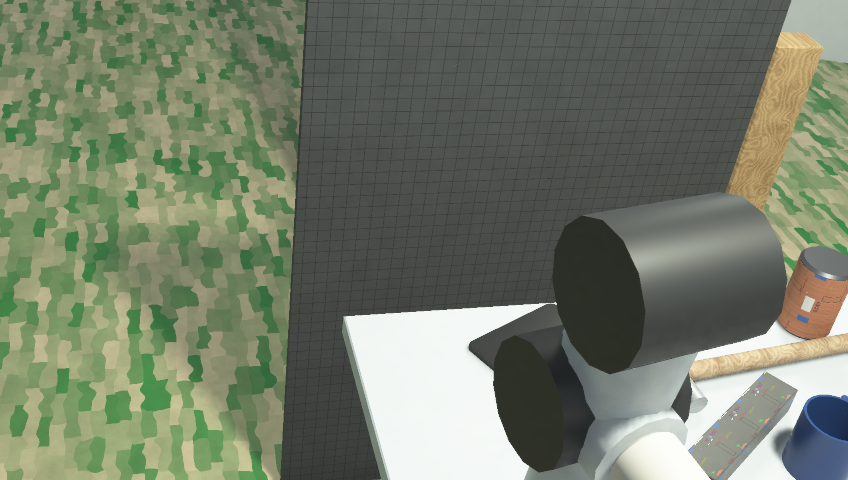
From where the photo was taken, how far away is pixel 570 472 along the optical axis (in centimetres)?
75.1

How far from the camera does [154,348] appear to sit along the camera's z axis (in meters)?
2.257

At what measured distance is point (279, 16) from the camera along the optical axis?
380.3 centimetres

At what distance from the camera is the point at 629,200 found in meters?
1.752

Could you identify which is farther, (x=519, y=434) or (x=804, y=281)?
(x=804, y=281)

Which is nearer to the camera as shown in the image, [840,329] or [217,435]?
[840,329]

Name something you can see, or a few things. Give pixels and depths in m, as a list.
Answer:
- mug (815, 446): 1.123 m

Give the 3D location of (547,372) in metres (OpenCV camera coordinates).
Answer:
(0.087, 0.093, 0.709)

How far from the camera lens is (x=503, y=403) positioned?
77.9cm

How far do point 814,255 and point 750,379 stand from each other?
19.5 cm

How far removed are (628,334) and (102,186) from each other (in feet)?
7.759

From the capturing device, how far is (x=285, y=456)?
1923 millimetres

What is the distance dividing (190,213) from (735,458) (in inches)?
73.80

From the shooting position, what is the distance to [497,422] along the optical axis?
117.6 centimetres

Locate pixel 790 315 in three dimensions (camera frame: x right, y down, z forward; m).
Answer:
(0.496, 0.102, 1.367)

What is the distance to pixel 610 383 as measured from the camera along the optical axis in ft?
2.245

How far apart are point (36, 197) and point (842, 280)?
2083mm
